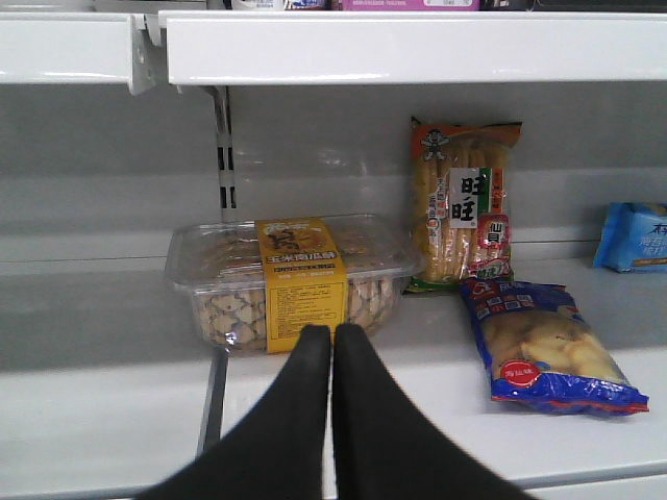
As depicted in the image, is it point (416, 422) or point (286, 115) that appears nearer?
point (416, 422)

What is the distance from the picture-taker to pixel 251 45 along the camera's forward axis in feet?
0.730

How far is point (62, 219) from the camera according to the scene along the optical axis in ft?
2.038

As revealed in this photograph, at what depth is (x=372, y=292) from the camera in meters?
0.474

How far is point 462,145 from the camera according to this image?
590 millimetres

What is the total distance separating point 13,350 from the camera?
48.6cm

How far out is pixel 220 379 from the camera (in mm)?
455

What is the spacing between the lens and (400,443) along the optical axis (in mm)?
71

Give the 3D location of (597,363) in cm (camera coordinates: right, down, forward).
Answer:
(21.4, 10.5, 42.3)

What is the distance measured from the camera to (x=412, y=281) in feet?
1.959

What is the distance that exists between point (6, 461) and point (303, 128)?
1.402 ft

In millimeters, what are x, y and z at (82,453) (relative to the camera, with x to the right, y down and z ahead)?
(-181, 158, 371)

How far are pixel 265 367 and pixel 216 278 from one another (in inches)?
3.72

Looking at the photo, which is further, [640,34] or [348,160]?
[348,160]

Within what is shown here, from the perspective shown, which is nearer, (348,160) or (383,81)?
(383,81)

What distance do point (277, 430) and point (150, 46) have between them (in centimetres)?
22.5

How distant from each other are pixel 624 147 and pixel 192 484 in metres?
0.731

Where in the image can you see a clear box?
[282, 276]
